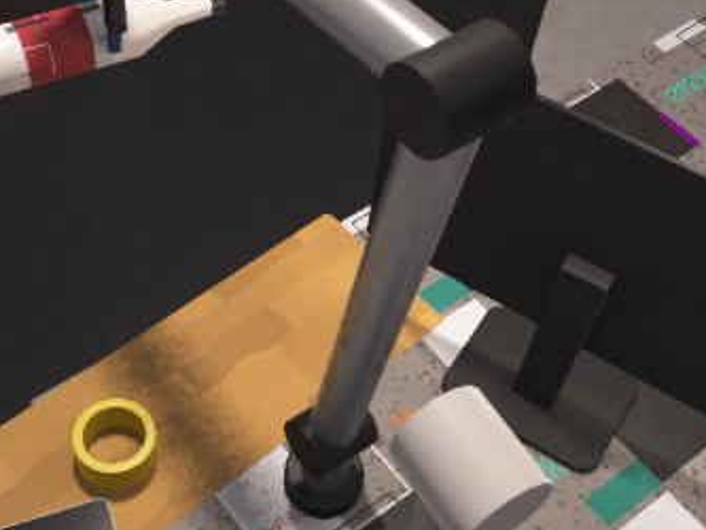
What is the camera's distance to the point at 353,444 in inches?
50.69

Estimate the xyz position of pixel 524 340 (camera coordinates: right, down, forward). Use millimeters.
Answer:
(228, 100, 1559)

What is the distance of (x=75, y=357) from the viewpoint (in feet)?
6.932

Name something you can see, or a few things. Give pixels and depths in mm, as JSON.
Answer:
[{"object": "bottle", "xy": [75, 39], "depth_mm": 1279}, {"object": "monitor", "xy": [645, 289], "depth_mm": 1286}]

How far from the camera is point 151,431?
4.535 ft

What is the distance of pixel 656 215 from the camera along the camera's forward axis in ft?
3.942

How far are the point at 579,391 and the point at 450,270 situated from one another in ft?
0.795

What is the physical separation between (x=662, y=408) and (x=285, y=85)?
0.826 meters

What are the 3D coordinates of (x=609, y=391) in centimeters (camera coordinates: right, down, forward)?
(33.2, 16.3, 152.5)

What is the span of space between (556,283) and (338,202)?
1.090 m

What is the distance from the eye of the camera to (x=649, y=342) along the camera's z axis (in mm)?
1343

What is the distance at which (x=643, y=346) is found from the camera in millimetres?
1354

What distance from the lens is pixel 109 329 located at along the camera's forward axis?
212.4cm

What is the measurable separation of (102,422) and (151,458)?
84 millimetres

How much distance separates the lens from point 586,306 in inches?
51.86
